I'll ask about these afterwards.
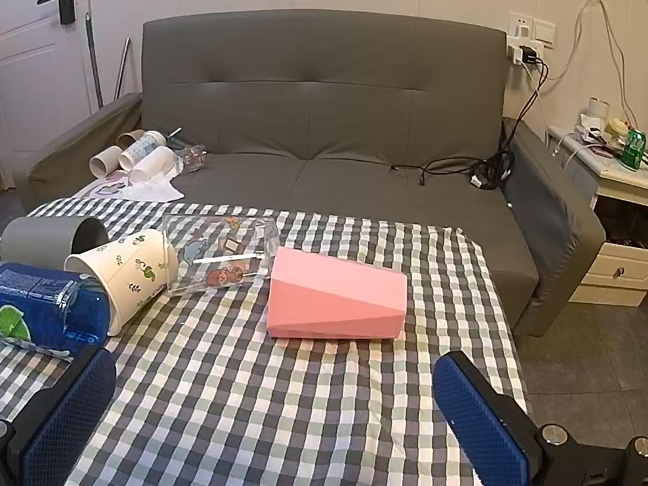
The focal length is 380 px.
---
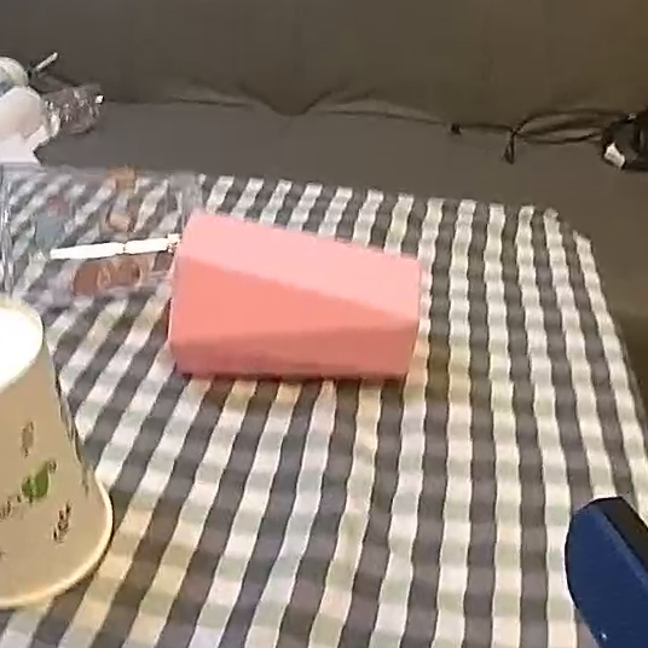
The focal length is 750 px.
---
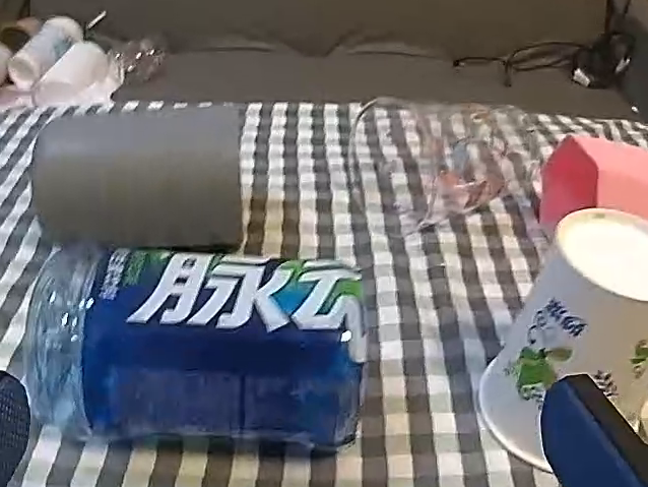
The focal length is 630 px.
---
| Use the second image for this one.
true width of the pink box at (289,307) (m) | 0.060 |
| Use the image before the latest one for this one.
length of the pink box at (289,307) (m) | 0.096 |
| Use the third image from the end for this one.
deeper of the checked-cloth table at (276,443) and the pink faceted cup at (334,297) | pink faceted cup |
